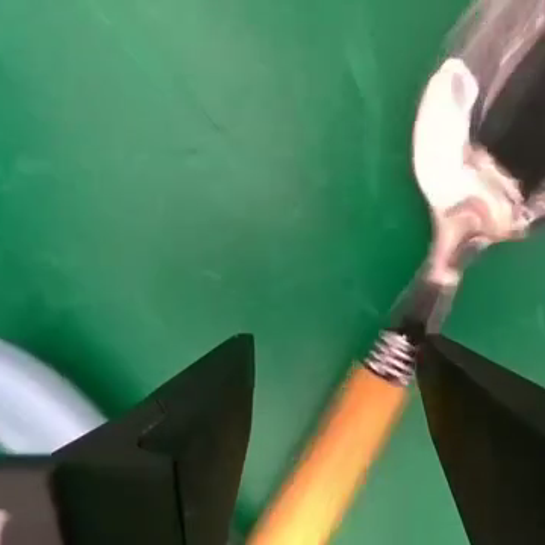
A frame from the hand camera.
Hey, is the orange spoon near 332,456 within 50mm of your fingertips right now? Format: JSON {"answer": true}
